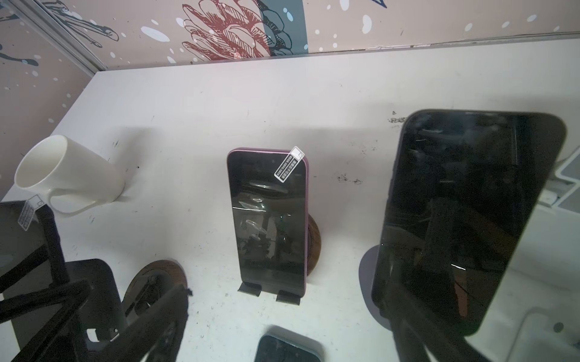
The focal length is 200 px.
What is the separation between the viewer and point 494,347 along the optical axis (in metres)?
0.186

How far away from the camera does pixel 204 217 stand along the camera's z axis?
30.9 cm

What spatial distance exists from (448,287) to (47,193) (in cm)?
45.9

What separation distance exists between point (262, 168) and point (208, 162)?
0.708ft

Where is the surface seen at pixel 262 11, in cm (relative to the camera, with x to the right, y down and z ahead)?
(-5.2, -30.3, 39.4)

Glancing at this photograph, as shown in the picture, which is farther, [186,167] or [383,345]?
[186,167]

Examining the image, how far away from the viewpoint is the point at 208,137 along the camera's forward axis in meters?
0.374

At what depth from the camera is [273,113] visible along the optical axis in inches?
14.25

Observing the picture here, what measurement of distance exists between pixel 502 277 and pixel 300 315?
7.12 inches

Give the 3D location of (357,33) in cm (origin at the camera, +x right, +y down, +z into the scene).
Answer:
(13.0, -25.7, 38.6)

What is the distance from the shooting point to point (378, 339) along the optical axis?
0.207 m

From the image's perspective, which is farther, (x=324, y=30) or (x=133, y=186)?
(x=324, y=30)

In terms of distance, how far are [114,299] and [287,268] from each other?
0.546 feet

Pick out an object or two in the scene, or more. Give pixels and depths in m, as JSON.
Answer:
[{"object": "matt black phone stand", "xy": [287, 296], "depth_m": 0.212}, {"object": "purple-rimmed phone", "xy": [269, 216], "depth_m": 0.182}]

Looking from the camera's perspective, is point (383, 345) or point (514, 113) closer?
point (514, 113)

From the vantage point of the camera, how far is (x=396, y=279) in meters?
0.153

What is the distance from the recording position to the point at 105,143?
1.424ft

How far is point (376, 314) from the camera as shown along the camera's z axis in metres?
0.215
